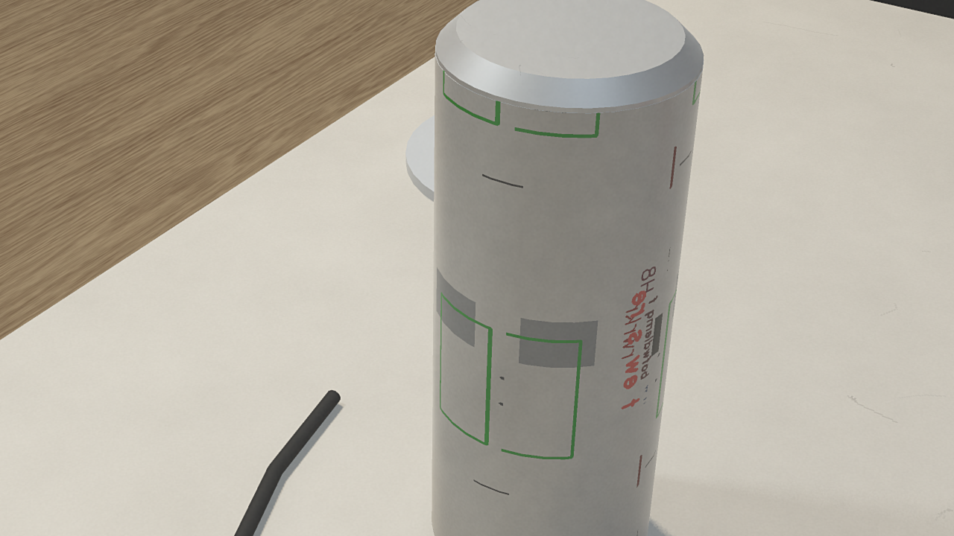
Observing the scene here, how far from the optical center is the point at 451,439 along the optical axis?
1.047 feet

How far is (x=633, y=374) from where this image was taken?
0.989 feet

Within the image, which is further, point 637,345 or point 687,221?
point 687,221

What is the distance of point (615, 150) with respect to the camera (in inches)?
10.52

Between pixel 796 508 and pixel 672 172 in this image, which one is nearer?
pixel 672 172

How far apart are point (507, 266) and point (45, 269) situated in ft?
4.91

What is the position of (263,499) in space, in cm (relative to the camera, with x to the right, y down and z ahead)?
(-5.3, 5.8, 35.6)

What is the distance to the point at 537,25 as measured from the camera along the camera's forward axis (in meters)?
0.28

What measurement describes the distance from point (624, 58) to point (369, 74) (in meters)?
1.91

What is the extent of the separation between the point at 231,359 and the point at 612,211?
171 mm

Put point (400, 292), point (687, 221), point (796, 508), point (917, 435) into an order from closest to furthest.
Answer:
point (796, 508)
point (917, 435)
point (400, 292)
point (687, 221)

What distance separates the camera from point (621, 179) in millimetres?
271

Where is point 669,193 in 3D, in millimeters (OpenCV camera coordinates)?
(38, -15, 282)

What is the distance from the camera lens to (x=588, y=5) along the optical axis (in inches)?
11.48

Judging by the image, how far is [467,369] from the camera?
0.30 m

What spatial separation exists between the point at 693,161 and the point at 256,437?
20.9 cm

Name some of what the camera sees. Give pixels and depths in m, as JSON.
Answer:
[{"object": "can", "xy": [556, 260], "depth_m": 0.279}]

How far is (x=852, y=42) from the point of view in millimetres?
608
